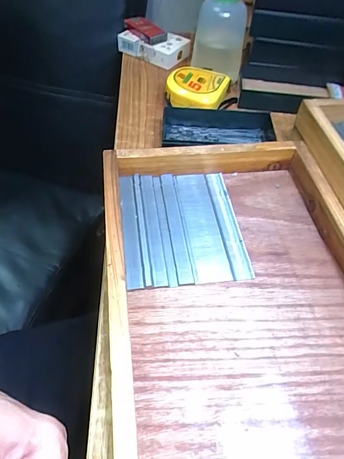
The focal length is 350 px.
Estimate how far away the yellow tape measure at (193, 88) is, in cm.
42.0
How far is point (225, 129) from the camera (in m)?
0.39
